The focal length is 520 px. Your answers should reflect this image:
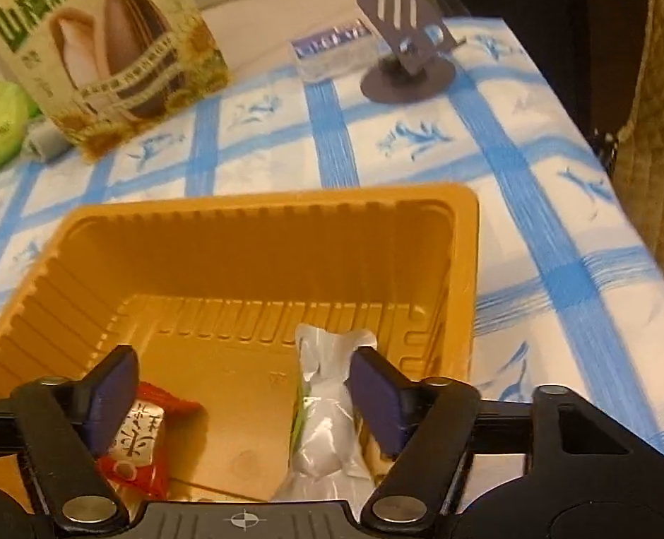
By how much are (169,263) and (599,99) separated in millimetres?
1646

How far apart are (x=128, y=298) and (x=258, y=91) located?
0.264 metres

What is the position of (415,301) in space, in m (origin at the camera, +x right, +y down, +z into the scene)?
(0.046, 0.018, 0.293)

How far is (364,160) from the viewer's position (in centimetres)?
39.6

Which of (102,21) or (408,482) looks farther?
(102,21)

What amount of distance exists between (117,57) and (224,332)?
0.321 metres

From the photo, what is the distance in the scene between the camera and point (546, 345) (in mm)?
259

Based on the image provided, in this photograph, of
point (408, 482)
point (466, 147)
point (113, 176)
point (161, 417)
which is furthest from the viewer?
point (113, 176)

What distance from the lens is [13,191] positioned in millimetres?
541

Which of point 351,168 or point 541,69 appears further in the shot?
point 541,69

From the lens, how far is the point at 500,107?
1.282ft

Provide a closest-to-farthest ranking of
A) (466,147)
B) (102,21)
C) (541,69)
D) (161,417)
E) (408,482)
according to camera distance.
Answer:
1. (408,482)
2. (161,417)
3. (466,147)
4. (102,21)
5. (541,69)

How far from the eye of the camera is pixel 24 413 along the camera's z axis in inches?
3.02

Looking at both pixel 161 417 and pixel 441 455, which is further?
pixel 161 417

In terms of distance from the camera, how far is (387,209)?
0.869ft

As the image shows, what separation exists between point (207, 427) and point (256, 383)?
3.7 cm

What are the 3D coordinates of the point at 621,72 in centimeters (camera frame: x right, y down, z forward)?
(105.1, -65.5, 157.5)

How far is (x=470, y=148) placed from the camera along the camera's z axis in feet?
1.202

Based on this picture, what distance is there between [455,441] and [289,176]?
34.7 cm

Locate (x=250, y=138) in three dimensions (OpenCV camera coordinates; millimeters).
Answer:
(-72, -118, 461)

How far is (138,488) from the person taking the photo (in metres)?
0.243

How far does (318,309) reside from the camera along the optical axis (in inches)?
12.35

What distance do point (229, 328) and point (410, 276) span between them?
0.116 meters
